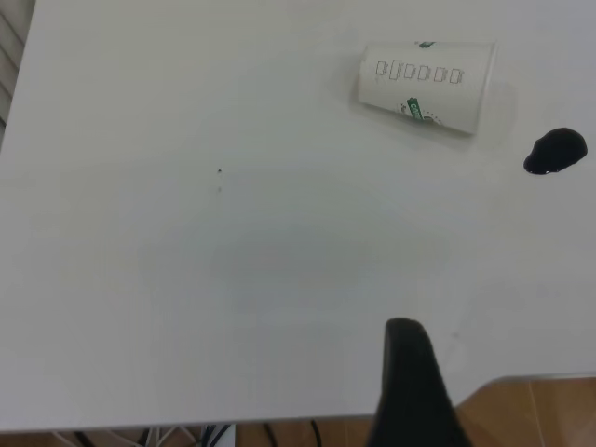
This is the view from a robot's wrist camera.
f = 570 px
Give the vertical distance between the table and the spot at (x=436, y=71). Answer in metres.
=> It's 0.070 meters up.
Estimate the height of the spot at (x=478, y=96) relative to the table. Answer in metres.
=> It's 0.063 meters up.
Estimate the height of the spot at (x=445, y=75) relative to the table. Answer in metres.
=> Its height is 0.071 meters.
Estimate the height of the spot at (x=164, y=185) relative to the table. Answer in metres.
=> It's 0.000 meters up.
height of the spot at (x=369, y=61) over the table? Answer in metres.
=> It's 0.044 meters up.
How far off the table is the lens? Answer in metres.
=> The camera is at 0.459 meters.
